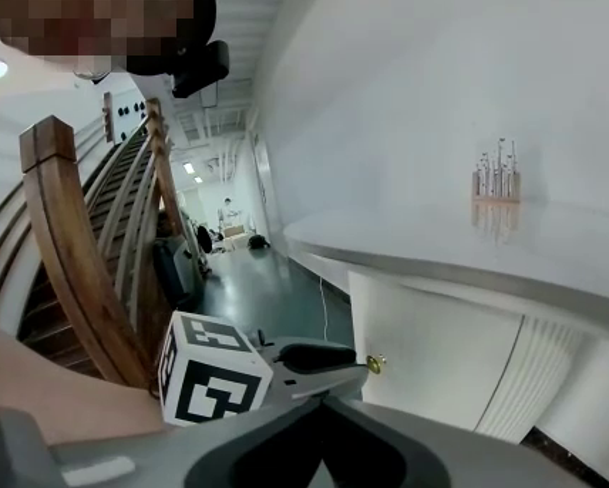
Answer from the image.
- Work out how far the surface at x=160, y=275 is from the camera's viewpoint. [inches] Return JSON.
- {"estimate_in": 65.9}
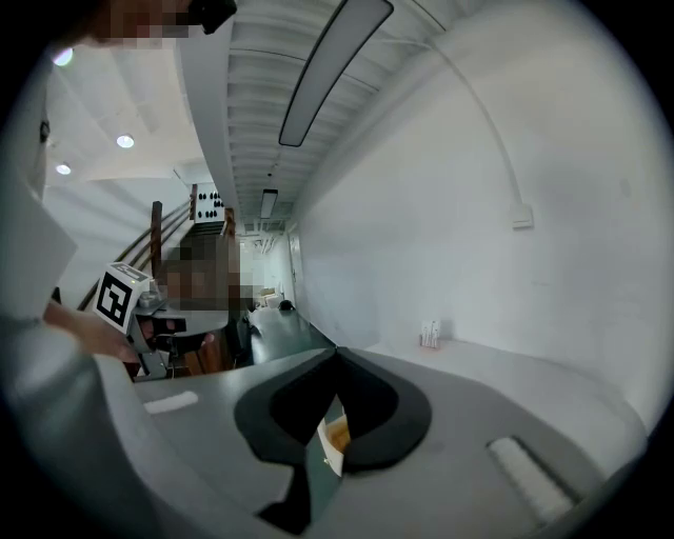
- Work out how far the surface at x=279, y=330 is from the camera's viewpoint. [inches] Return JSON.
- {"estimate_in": 117.3}
